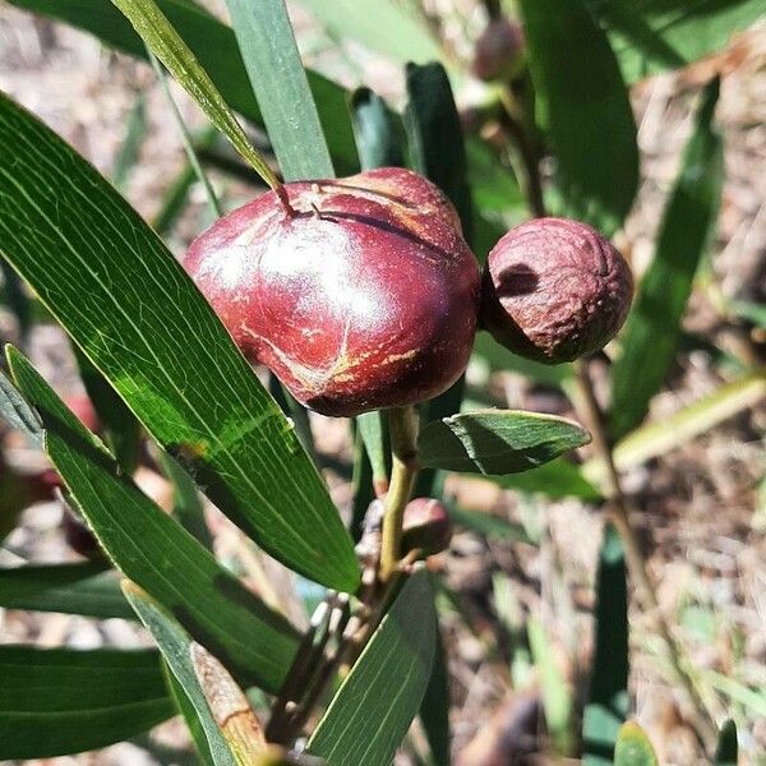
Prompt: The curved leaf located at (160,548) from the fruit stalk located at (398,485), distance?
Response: About 2.3 centimeters.

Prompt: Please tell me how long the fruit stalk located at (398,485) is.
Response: About 1.5 centimeters.

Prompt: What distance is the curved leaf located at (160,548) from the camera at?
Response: About 14.6 centimeters.

